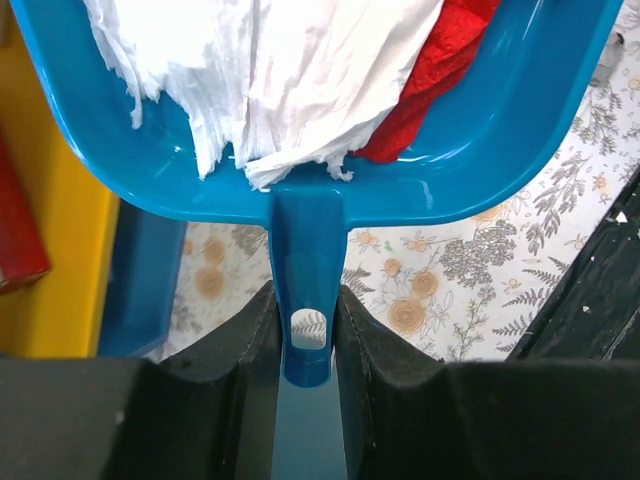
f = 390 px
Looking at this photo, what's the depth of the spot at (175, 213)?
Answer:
About 3.8 in from the camera.
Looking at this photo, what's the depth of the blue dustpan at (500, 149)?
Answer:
About 4.0 in from the camera.
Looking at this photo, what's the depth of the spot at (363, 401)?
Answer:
About 2.7 in from the camera.
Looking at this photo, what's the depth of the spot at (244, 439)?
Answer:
About 2.7 in from the camera.
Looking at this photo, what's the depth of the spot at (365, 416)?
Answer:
About 2.6 in from the camera.
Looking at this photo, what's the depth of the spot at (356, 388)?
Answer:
About 3.1 in from the camera.
